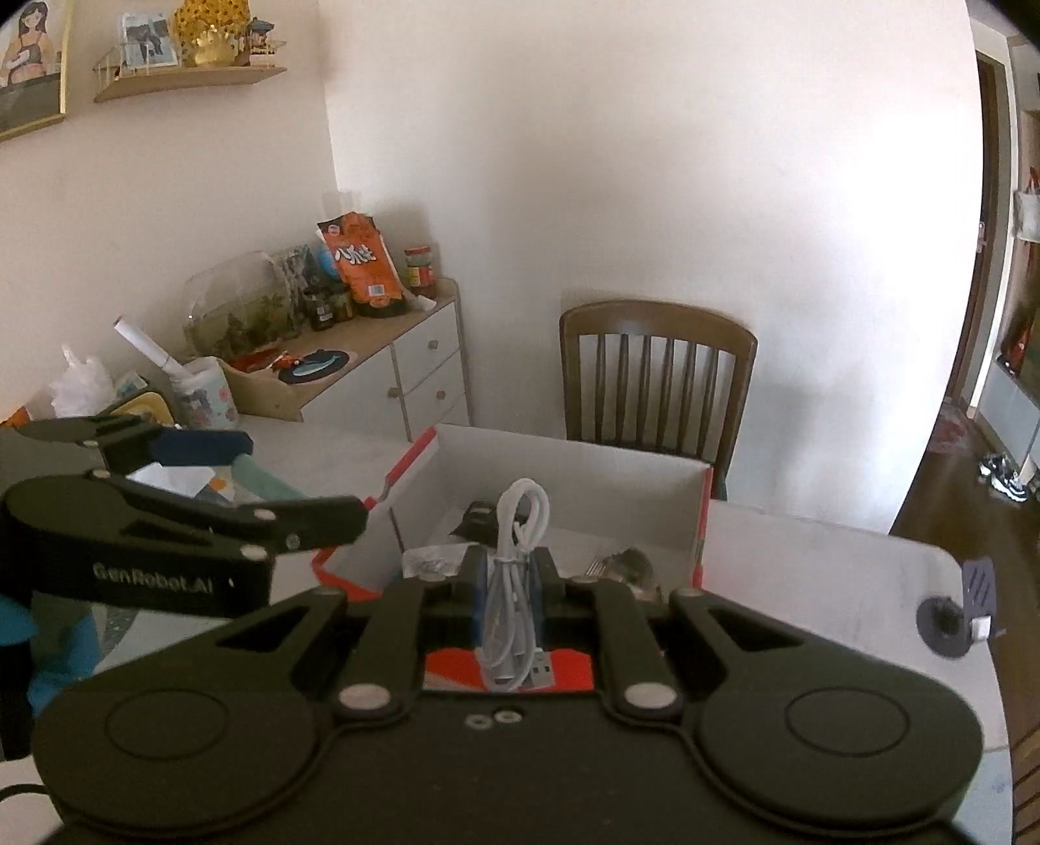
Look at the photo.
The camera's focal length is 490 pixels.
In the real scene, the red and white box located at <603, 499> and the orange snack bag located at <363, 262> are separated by 0.813 meters, point to point.
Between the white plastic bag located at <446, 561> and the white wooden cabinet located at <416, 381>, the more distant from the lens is the white wooden cabinet.
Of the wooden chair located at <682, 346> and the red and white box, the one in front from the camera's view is the red and white box.
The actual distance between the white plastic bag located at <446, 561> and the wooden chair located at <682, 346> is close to 0.852 meters.
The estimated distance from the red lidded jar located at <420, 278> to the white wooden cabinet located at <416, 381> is 0.262 meters.
